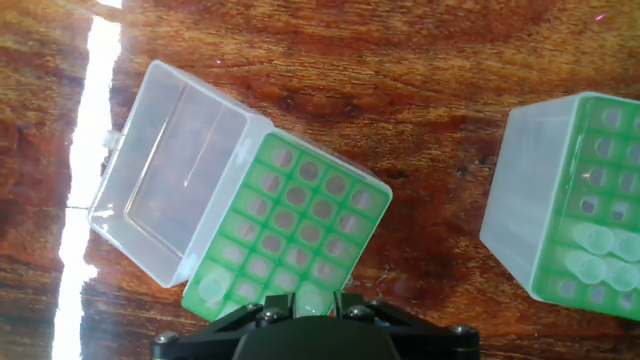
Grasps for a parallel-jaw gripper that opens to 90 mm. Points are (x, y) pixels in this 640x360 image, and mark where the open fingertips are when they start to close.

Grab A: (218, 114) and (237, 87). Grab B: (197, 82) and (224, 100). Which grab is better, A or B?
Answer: A

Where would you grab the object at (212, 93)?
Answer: [[203, 105], [218, 76]]

